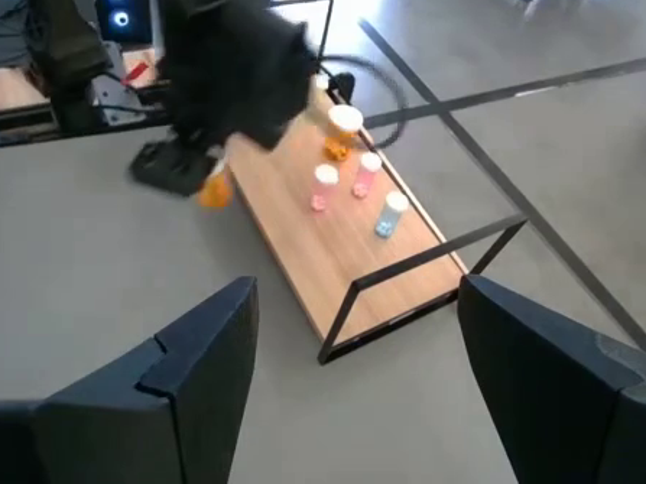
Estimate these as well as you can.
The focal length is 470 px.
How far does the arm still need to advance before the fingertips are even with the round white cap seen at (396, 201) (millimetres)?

About 420 millimetres, forward only.

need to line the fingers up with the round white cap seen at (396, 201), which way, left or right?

For the round white cap seen at (396, 201), it's right.

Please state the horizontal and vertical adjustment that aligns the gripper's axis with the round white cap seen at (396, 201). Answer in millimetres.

To center the round white cap seen at (396, 201) on the tool axis, the gripper moves 69 millimetres right and 114 millimetres down.

